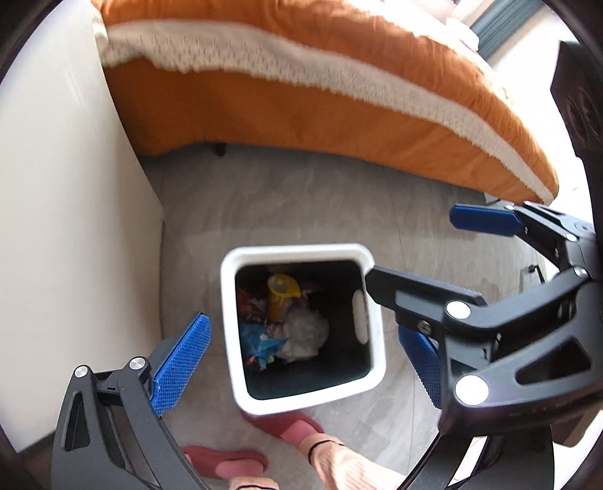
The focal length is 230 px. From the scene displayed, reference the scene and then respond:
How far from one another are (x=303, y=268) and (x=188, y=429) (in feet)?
1.699

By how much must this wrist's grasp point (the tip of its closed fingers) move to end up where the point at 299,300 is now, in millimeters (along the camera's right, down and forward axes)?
(-6, 69, 348)

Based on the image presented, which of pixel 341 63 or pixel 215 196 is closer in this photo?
pixel 341 63

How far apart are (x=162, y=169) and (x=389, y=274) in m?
0.687

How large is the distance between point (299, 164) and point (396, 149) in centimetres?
30.0

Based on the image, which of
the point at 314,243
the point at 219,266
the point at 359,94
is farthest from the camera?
the point at 314,243

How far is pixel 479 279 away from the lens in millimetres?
824

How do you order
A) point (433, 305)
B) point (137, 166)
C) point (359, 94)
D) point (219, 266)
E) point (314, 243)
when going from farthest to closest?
point (314, 243) → point (219, 266) → point (359, 94) → point (137, 166) → point (433, 305)

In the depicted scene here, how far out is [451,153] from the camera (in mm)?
531

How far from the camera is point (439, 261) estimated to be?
0.762 m

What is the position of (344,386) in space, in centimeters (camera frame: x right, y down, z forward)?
(5.7, 18.0, 26.7)

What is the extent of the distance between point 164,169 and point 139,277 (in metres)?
0.396

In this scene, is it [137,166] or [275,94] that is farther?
[275,94]

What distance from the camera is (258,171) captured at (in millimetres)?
641

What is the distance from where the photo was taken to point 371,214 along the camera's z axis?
71.8 cm

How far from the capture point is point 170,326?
470mm

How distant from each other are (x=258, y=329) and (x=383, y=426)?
553 millimetres

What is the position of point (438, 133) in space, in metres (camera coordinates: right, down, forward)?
(0.342, -0.296, 0.456)

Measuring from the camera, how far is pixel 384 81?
0.321m

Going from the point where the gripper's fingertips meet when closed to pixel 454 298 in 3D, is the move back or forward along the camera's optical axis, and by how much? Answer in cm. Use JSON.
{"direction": "back", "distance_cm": 6.3}

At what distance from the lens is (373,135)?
49.1 centimetres

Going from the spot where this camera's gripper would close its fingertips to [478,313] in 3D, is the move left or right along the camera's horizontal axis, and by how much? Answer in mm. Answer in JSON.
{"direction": "right", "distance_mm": 55}

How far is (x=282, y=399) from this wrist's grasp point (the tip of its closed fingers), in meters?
0.186

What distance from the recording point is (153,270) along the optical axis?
15.20 inches

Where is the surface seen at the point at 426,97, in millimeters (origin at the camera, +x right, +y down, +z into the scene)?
(254, -315, 347)

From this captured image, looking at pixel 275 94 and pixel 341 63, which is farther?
pixel 275 94

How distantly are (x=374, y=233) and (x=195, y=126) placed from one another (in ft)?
1.903
